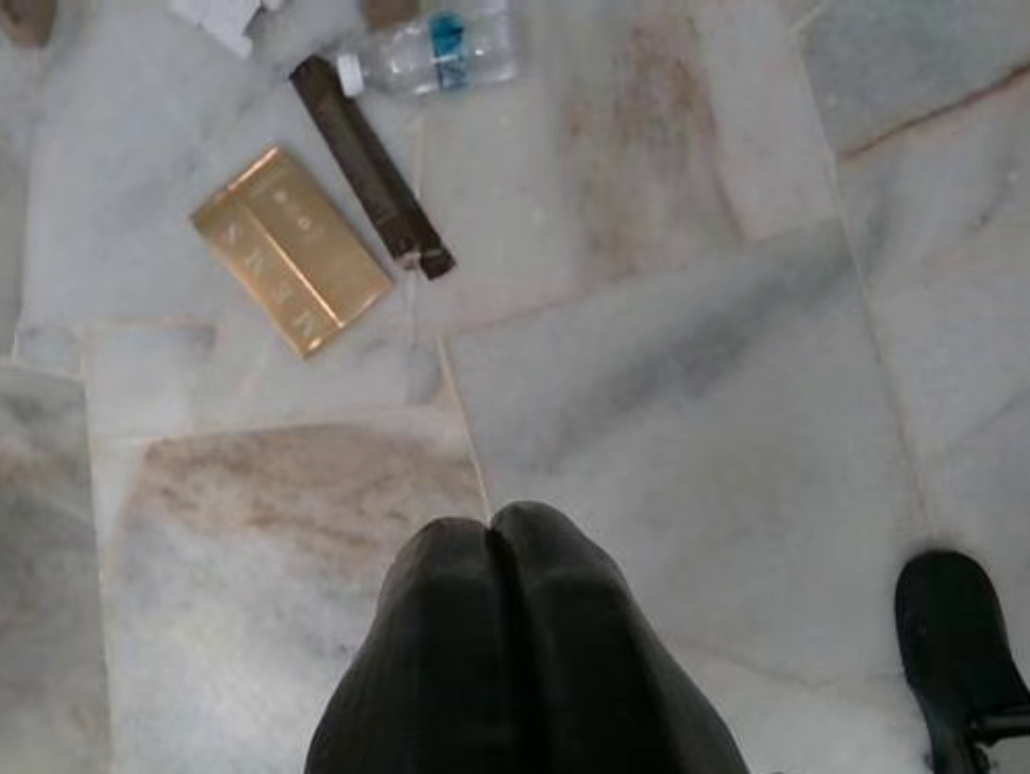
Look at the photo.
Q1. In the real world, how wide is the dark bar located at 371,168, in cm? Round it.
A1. approximately 4 cm

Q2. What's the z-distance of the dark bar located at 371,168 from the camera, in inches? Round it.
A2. approximately 24 in

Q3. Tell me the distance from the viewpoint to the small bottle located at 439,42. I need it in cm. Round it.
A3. approximately 61 cm

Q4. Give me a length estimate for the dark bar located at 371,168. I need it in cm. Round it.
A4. approximately 18 cm

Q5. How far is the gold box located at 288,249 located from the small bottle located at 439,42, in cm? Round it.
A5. approximately 19 cm

